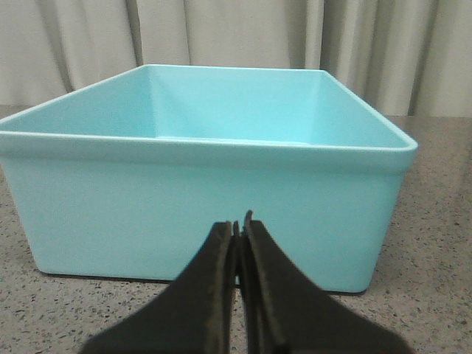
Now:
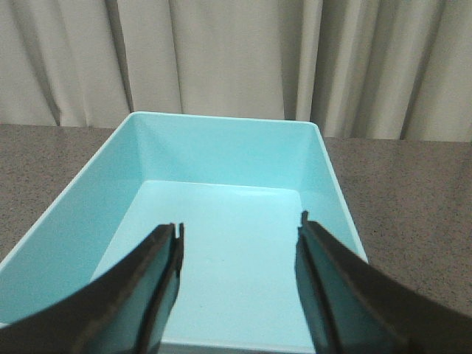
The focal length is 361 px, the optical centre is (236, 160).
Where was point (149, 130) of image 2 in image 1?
[162, 82]
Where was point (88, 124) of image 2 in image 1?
hidden
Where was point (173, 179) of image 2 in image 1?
[185, 136]
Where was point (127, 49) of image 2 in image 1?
[141, 26]
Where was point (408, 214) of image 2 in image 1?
[422, 158]
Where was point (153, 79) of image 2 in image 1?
[165, 56]
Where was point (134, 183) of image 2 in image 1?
[147, 133]
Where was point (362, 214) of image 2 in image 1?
hidden
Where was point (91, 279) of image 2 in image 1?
hidden
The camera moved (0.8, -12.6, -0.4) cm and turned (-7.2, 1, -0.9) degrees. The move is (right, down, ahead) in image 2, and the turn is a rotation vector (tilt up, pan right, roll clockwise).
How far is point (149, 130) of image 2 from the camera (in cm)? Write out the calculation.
In image 1: (162, 82)
Lens distortion: small
With the camera's turn undone = (162, 82) rotated by (7.2, -1, 0.9) degrees = (154, 31)
Disparity in y = 31 - 130 = -99 px
Pixels from centre = 31 - 160 = -129 px
Depth = (focal length · move down - pixels from centre · move ahead) / disparity = (361 · (-12.6) - (-129) · (-0.4)) / (-99) = (-4548.6 - 51.6) / (-99) = -4600.2 / (-99) = 46.5 cm
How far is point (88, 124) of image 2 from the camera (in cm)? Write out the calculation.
In image 1: hidden, so can't triangulate
Depth ≈ 66.1 cm
